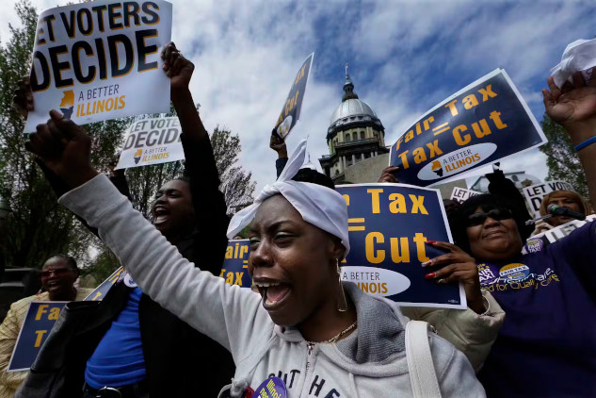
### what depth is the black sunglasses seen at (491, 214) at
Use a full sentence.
The picture puts the black sunglasses seen at (491, 214) at a depth of 135 centimetres.

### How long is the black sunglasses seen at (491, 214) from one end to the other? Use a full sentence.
Physically, the black sunglasses seen at (491, 214) are about 14 centimetres in length.

